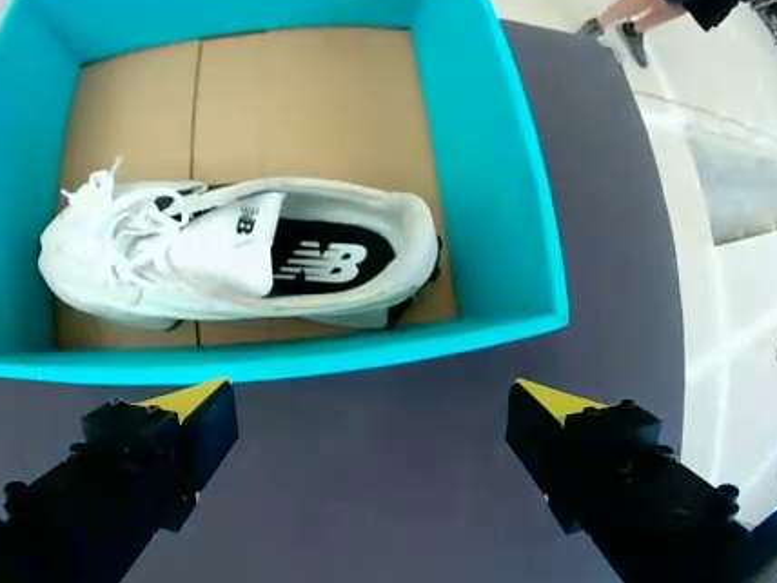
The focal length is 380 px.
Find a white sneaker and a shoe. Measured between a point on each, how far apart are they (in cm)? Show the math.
White sneaker: pixel (153, 255), depth ≈ 19.0 cm
Shoe: pixel (632, 37), depth ≈ 146.2 cm
Offset across the image ≈ 187.2 cm
Depth offset = 146.2 − 19.0 = 127.2 cm
Straight-line distance = √(offset across the image² + depth offset²) = √(187.2² + 127.2²) = 226.3 cm
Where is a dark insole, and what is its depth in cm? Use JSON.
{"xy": [318, 255], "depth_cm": 25.3}
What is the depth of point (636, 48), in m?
1.47
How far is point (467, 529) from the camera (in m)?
0.28
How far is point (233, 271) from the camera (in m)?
0.18
